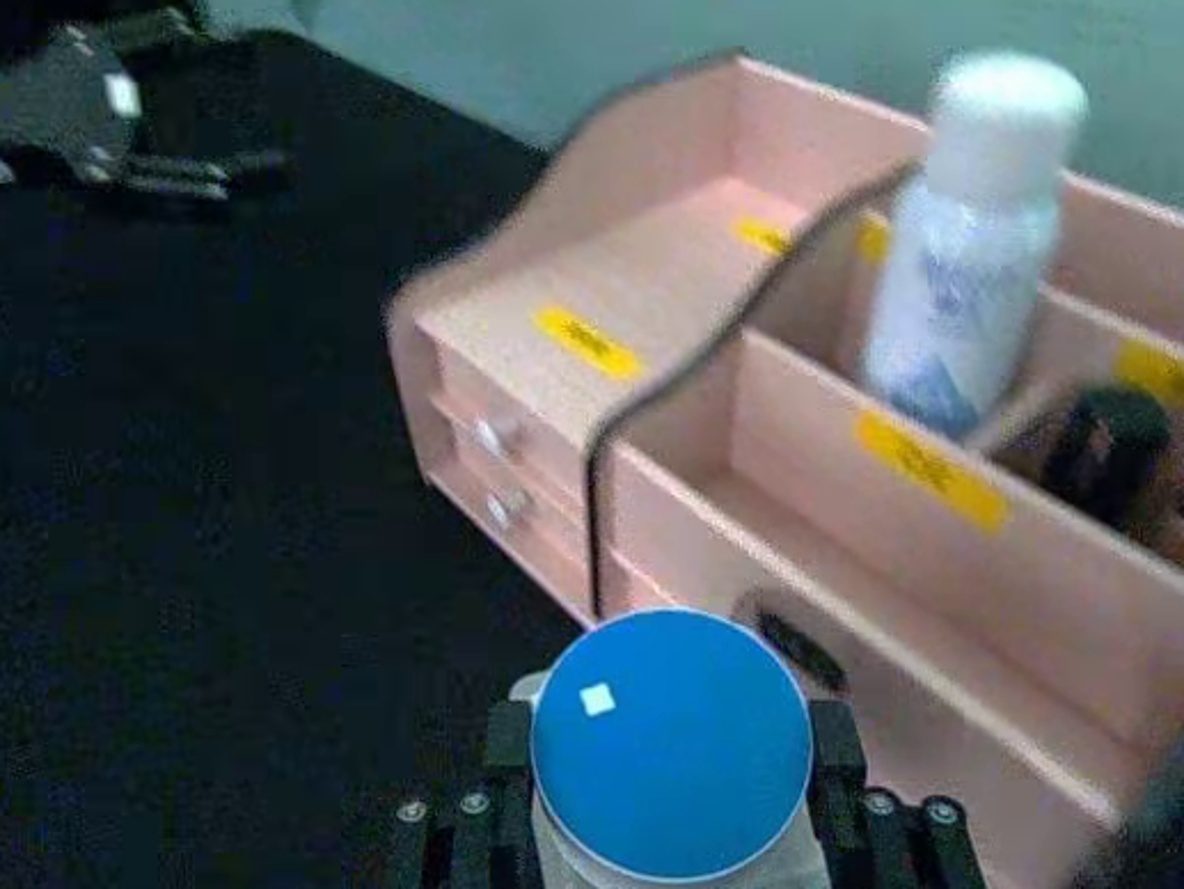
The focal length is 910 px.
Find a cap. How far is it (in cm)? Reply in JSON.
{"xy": [1008, 115], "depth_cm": 21.3}
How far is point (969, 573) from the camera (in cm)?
26.4
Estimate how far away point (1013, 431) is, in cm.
26.7
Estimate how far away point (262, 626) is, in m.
0.336
